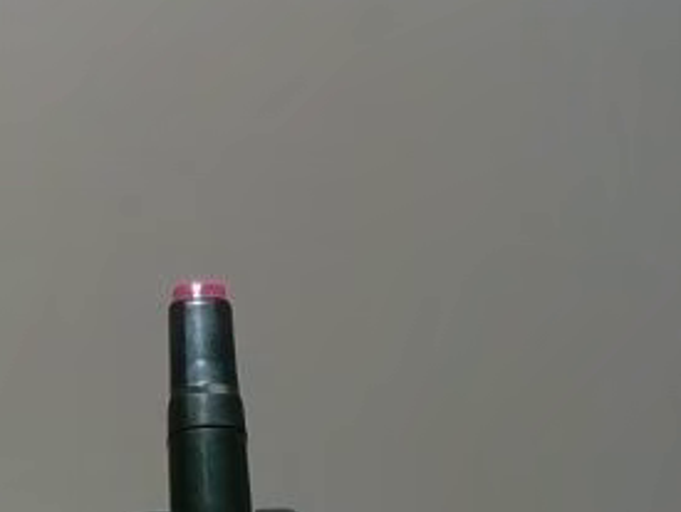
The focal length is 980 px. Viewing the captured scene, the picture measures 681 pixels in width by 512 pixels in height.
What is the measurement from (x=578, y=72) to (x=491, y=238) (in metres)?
0.055

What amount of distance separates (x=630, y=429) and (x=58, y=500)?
0.231 m

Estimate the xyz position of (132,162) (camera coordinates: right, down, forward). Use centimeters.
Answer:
(-8.2, -3.7, 37.7)

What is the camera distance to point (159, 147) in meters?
0.371

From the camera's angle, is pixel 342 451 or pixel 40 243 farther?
pixel 40 243

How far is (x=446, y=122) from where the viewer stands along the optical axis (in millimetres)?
316

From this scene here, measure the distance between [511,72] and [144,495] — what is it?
0.207 m

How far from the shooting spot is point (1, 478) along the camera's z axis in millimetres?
412

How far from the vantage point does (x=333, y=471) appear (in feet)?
1.098

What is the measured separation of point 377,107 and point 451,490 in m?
0.126

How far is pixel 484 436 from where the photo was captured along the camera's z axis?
1.017ft

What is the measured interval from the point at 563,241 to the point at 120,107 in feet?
0.592

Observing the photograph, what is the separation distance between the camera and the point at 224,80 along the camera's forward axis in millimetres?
357

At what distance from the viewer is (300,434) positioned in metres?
0.341

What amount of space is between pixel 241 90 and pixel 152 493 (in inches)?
6.22

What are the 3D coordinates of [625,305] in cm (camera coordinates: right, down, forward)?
(7.9, 1.4, 29.0)

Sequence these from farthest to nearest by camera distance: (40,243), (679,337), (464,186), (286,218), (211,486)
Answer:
(40,243) → (286,218) → (464,186) → (679,337) → (211,486)

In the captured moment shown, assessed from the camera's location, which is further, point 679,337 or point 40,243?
point 40,243

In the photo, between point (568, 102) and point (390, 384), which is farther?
point (390, 384)

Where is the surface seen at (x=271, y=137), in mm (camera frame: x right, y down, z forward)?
(-25, -42, 347)

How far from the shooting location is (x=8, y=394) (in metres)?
0.410

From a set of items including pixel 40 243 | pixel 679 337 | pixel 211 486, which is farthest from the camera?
pixel 40 243

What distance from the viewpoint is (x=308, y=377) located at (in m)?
0.340
